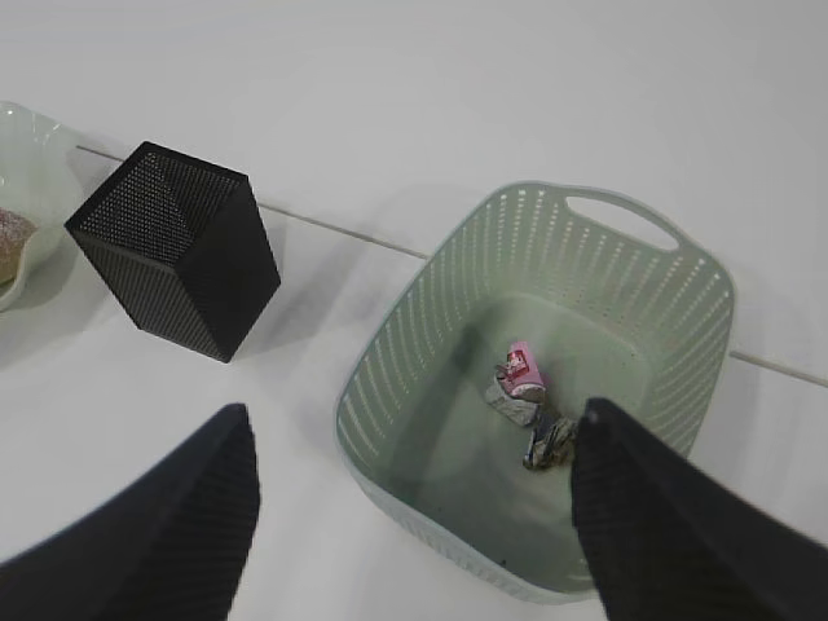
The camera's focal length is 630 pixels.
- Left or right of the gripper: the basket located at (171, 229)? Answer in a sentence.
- To bring the tool in line with the basket located at (171, 229), nudge it left.
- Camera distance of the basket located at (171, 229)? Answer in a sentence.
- The range from the camera to the basket located at (171, 229) is 42.9 cm.
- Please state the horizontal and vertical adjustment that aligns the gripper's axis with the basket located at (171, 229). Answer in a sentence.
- The sideways and vertical offset from the gripper's axis to the basket located at (171, 229) is 15.5 cm to the left and 7.0 cm down.
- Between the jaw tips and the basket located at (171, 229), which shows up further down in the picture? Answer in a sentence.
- The jaw tips are further down in the picture.
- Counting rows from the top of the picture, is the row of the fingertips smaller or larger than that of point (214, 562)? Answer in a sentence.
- The row number is smaller for the fingertips.
